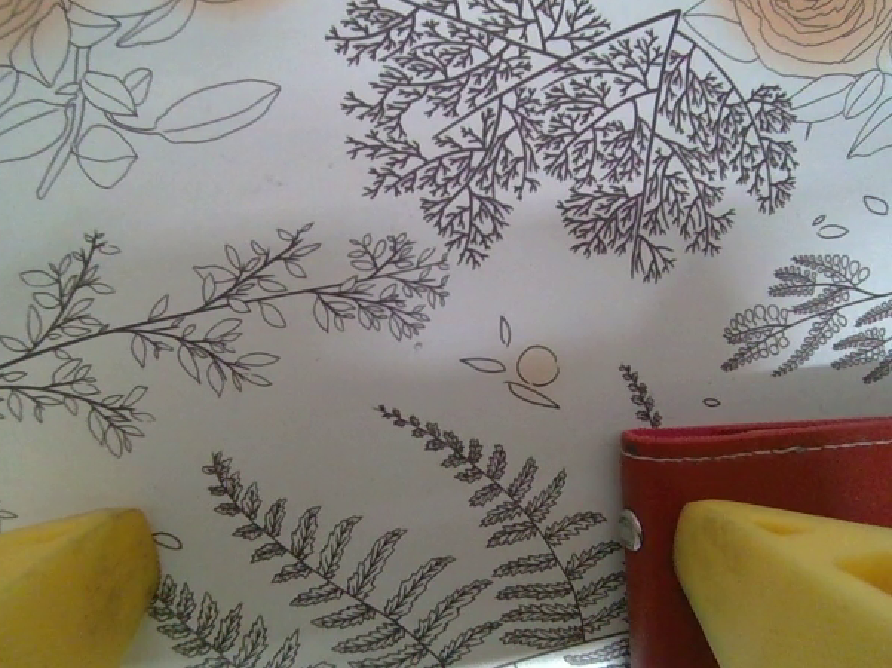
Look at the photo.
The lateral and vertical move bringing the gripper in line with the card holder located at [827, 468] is 0.065 meters right and 0.008 meters up.
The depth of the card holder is 0.094 meters.
